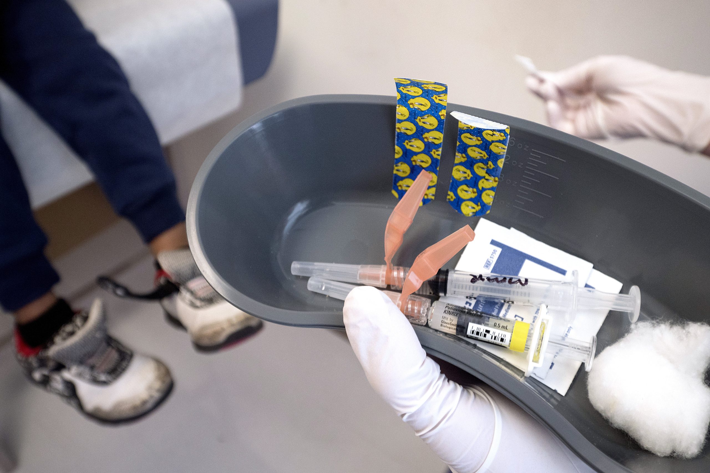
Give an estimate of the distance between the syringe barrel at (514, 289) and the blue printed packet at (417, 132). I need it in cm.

7.4 centimetres.

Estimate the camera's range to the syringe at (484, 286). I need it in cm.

22.5 centimetres.

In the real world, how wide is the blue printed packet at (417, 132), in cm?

1.9 centimetres.

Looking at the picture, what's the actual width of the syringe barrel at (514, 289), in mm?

9 millimetres.

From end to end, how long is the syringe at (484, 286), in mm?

142 millimetres.

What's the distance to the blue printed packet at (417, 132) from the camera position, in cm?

22.2 centimetres.

